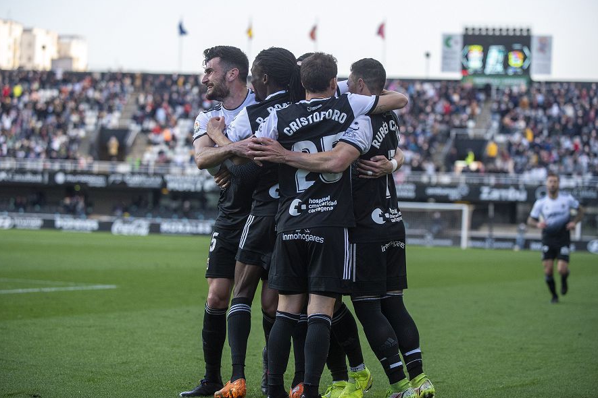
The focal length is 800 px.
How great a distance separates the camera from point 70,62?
57986 mm

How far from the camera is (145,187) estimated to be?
39.8 meters

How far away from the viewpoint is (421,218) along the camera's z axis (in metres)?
35.8

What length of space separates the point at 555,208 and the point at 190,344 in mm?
8631

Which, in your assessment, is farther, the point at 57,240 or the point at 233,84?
the point at 57,240

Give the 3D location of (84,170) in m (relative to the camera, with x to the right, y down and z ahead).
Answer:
(-10.87, -1.45, 40.44)

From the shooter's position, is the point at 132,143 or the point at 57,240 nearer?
the point at 57,240

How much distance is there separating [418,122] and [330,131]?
38.5 metres

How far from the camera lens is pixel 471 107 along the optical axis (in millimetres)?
44205

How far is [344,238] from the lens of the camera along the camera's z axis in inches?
205

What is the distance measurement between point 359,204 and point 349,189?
23cm

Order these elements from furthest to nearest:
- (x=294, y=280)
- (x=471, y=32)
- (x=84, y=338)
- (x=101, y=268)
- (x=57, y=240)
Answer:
1. (x=471, y=32)
2. (x=57, y=240)
3. (x=101, y=268)
4. (x=84, y=338)
5. (x=294, y=280)

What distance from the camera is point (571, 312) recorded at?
40.4 ft

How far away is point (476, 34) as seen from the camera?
4624 centimetres

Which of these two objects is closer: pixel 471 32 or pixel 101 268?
pixel 101 268

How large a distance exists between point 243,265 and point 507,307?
8.23 m

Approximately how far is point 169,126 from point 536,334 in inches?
1434

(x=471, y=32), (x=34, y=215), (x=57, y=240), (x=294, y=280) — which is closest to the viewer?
(x=294, y=280)

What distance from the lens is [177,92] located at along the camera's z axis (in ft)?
153

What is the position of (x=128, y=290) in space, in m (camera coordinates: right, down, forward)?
(-2.82, 1.51, 13.24)

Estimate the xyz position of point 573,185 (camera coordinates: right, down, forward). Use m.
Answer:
(11.92, -0.60, 34.70)

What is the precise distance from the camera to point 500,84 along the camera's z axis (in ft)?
147

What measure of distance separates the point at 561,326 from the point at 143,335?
550 centimetres
